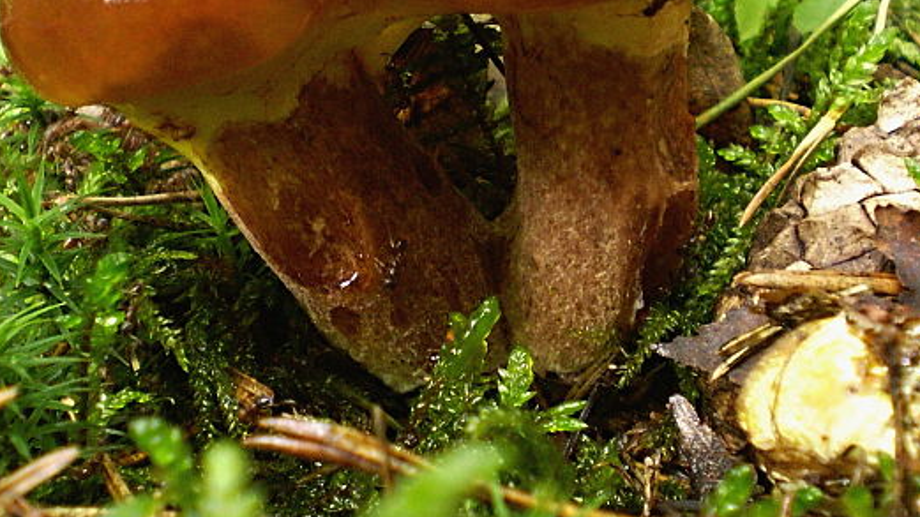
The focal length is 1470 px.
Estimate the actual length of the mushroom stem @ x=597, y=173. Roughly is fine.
around 0.06m
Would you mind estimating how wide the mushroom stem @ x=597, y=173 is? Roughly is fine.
around 0.03m
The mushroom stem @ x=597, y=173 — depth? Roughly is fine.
around 0.22m
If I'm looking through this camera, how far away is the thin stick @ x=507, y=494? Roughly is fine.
around 0.18m
